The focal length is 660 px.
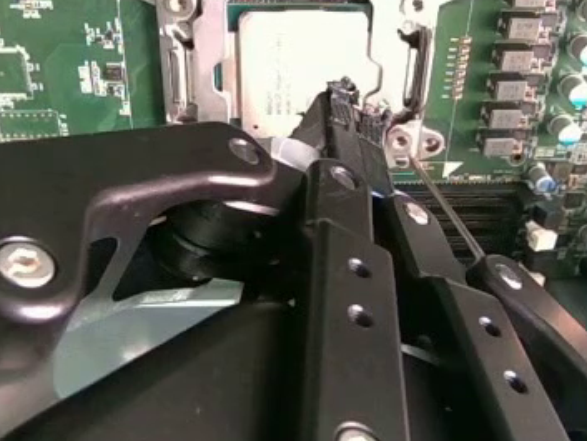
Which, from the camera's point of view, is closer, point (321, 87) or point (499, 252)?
point (321, 87)

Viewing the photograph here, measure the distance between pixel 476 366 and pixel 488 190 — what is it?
0.525 feet

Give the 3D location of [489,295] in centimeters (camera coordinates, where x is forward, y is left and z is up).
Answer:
(11.6, -3.4, -1.3)

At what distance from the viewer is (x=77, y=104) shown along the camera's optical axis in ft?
0.685

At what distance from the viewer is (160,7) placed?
186 mm

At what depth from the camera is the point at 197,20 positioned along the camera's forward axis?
18.7cm

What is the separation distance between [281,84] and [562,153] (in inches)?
4.12

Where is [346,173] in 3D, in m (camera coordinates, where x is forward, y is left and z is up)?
(0.125, -0.010, 0.009)

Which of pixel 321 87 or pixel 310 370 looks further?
pixel 321 87

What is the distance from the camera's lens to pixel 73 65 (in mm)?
201

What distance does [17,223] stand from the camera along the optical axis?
3.10 inches

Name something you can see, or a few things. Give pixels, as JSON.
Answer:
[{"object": "thin metal lever rod", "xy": [446, 208]}]

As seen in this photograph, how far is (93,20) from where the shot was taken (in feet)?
0.633

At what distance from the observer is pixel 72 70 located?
0.202 m

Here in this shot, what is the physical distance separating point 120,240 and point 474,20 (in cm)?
14.6

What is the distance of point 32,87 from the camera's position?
0.205 metres
